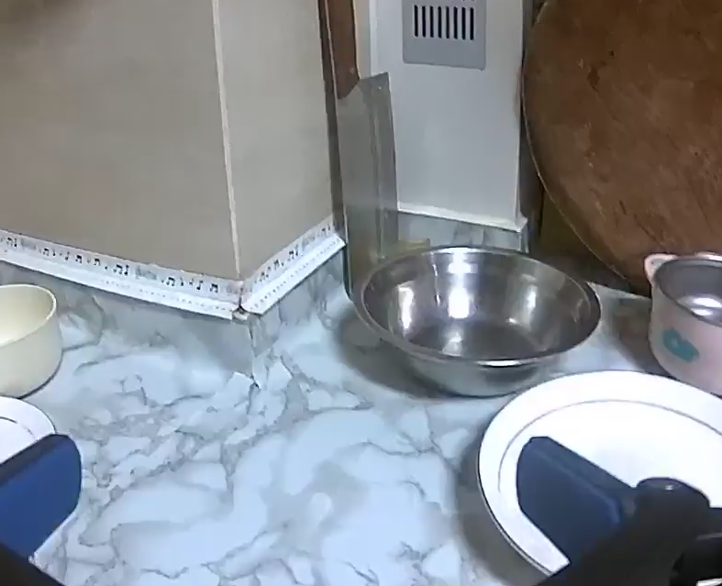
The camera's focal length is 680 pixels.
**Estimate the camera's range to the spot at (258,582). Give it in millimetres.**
I'd estimate 339 millimetres.

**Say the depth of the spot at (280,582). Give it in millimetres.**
That's 339 millimetres.

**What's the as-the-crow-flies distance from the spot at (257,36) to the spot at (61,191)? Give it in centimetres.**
22.2 centimetres

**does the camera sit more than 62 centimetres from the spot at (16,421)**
no

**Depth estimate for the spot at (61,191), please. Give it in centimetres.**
Close to 53.6 centimetres.

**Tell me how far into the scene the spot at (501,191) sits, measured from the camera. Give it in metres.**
Depth: 0.632 metres.

